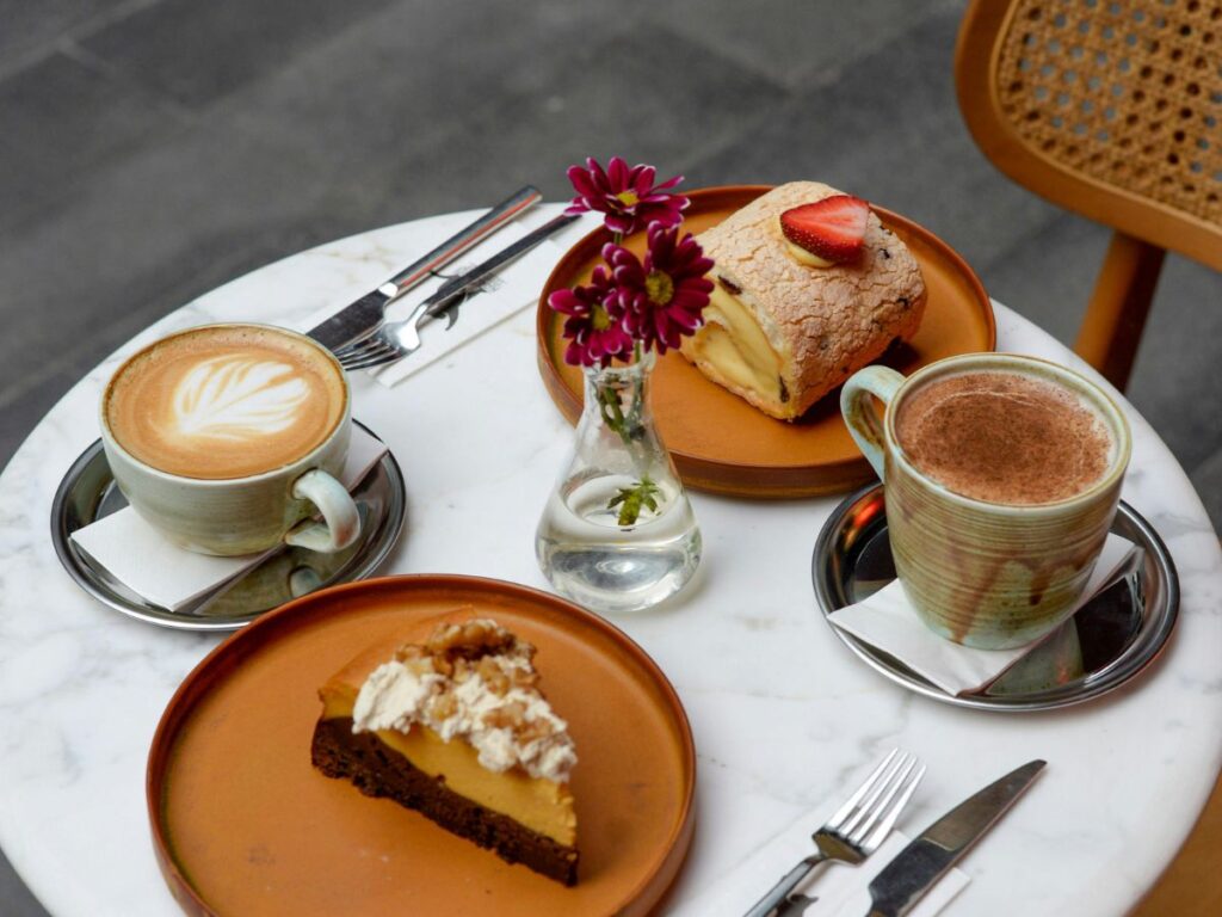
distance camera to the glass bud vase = 85 cm.
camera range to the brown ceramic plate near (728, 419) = 95 cm.
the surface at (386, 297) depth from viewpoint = 100 cm.
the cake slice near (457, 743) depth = 77 cm.
